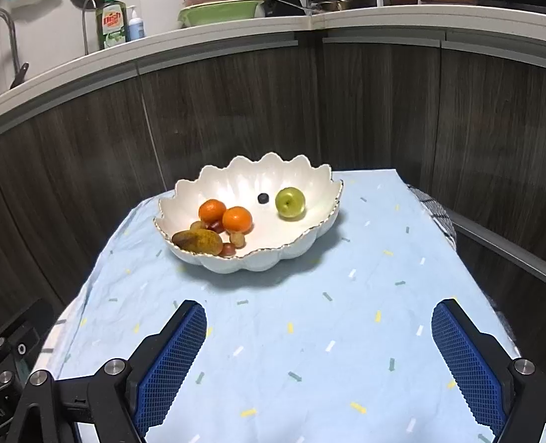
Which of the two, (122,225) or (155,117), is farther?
(155,117)

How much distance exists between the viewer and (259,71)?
67.4cm

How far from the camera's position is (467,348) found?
0.073 metres

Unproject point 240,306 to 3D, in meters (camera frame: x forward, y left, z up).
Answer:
(0.359, 0.041, -0.102)

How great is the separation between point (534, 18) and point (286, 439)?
1.825 feet

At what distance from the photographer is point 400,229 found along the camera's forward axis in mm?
427

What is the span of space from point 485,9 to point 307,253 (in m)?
0.450

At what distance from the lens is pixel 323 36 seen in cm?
65.1

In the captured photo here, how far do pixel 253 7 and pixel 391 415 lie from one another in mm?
1079

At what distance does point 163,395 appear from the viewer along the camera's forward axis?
0.078 m

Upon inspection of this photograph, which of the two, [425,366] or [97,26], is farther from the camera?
[97,26]

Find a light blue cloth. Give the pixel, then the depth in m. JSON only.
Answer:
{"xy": [314, 371], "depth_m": 0.270}

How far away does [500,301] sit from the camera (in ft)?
1.529

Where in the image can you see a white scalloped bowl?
(304, 183)

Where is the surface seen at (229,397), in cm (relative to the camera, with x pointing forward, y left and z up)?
(25.8, 4.7, -16.8)

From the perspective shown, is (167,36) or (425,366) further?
(167,36)

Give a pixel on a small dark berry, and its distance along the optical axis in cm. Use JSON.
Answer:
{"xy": [262, 199], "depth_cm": 53.4}

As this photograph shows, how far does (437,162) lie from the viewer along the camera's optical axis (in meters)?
0.510

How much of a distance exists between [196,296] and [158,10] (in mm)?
1057

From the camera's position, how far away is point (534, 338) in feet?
1.311

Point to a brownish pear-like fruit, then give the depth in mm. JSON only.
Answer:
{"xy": [200, 241], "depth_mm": 388}
